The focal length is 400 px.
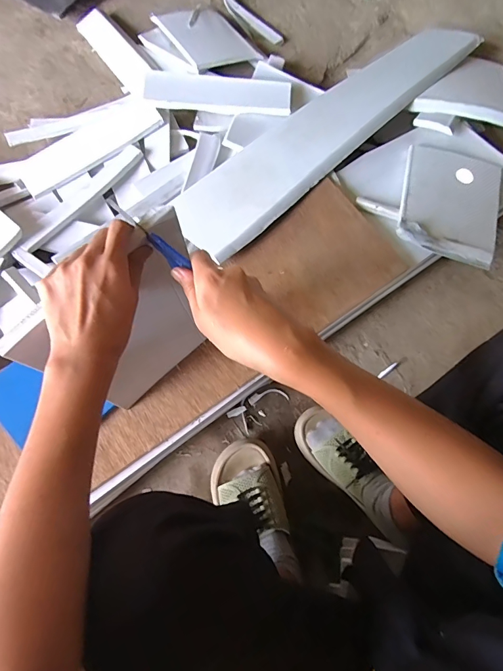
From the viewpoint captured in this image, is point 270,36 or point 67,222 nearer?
point 67,222

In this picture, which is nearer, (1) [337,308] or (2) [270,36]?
(1) [337,308]

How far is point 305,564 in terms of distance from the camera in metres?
0.582

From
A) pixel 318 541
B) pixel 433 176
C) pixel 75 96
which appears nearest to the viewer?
pixel 318 541

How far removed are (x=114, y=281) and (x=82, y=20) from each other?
0.928 meters

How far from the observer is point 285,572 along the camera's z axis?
486 mm

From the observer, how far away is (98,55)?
2.840ft

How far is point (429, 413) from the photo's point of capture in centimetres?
27.5

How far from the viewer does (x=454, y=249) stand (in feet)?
2.087

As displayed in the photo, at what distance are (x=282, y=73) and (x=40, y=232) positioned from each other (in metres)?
0.559

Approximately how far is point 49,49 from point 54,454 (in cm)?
100.9

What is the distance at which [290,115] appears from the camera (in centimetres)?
76.6

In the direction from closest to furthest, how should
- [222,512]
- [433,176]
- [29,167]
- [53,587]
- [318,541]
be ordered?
[53,587] → [222,512] → [318,541] → [433,176] → [29,167]

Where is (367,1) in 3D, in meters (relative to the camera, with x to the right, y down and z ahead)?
(0.272, -0.784, 0.929)

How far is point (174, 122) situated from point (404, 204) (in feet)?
1.560

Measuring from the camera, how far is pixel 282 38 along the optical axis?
87.6 cm

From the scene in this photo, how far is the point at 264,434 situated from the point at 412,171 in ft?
1.704

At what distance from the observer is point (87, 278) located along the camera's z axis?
0.976 feet

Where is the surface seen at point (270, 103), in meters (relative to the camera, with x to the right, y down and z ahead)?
(0.036, -0.453, 0.771)

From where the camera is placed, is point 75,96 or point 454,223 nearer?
point 454,223

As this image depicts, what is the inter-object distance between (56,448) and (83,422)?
0.077ft

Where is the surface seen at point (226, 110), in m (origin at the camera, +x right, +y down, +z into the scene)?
(-0.049, -0.437, 0.769)

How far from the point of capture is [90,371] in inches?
11.18
